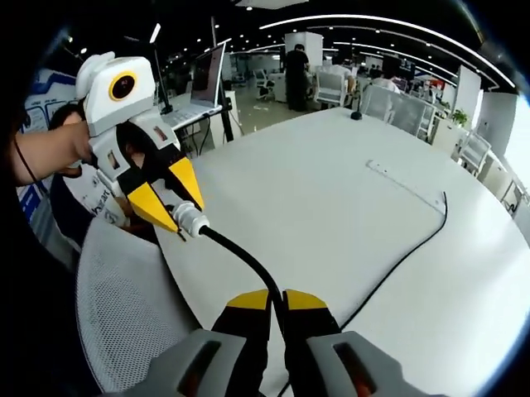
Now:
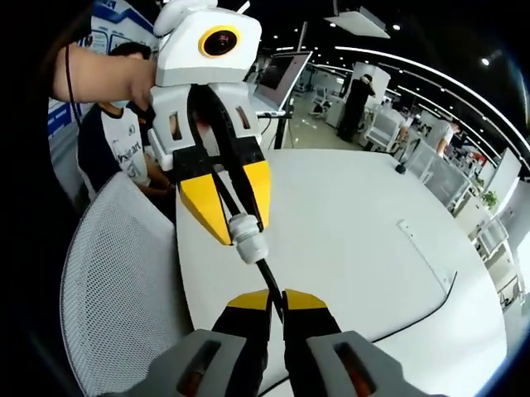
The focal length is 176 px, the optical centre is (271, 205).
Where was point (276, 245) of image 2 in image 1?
[250, 226]
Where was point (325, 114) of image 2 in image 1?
[271, 93]
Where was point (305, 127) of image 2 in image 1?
[257, 113]
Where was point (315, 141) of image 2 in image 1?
[270, 121]
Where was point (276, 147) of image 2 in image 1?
[229, 140]
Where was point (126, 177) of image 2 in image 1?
[102, 222]
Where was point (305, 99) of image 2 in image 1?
[249, 87]
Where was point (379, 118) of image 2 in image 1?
[323, 78]
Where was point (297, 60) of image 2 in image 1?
[215, 56]
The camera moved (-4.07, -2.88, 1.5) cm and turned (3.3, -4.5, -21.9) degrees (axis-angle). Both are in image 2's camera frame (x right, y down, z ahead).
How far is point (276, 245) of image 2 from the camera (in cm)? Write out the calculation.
Match in image 1: (250, 226)
Lens distortion: small
Without the rotation = (250, 226) rotated by (-3.3, 4.5, 21.9) degrees = (255, 229)
Shift in x = 255 − 276 = -21 px
Pixels from centre = 255 − 271 = -16 px
Depth = (focal length × move right − pixels from centre × move ahead) ÷ shift = (176 × (-4.07) − (-16) × 1.5) ÷ (-21) = (-716.32 − (-24)) ÷ (-21) = -692.32 ÷ (-21) = 33.0 cm
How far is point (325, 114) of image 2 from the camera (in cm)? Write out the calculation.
Match in image 1: (271, 93)
Lens distortion: too large to triangulate
Depth ≈ 400.5 cm
